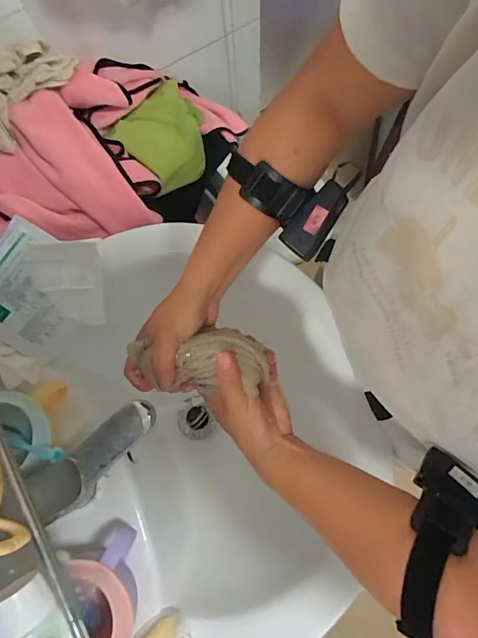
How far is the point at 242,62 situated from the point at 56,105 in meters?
0.50

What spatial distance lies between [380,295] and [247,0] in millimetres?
790

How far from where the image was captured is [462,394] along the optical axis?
0.859ft

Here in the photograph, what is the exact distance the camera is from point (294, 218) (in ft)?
1.17

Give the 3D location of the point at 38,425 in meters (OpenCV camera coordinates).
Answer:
(-0.206, 0.103, 0.451)

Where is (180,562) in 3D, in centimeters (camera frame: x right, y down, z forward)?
(-6.8, 28.0, 53.3)

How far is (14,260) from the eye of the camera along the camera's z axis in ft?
1.75

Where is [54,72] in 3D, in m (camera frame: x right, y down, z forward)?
(-0.257, -0.349, 0.551)

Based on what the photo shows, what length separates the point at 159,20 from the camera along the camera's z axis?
0.71m

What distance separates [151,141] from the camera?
0.63m

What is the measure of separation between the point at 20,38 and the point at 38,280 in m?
0.34

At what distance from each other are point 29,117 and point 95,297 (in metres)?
0.27

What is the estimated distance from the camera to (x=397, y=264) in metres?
0.28

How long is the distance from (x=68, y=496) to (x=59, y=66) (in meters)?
0.55

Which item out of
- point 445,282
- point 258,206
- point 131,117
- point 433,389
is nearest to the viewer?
point 445,282

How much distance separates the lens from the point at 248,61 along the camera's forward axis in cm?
88.6

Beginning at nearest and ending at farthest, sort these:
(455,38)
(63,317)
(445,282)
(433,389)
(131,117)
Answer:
1. (455,38)
2. (445,282)
3. (433,389)
4. (63,317)
5. (131,117)

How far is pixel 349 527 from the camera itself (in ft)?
1.09

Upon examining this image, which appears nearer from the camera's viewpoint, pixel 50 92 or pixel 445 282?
pixel 445 282

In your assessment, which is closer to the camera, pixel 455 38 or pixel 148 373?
pixel 455 38

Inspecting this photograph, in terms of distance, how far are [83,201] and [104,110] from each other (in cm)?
14.7

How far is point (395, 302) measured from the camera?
1.014 ft

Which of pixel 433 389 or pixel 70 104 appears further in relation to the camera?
pixel 70 104
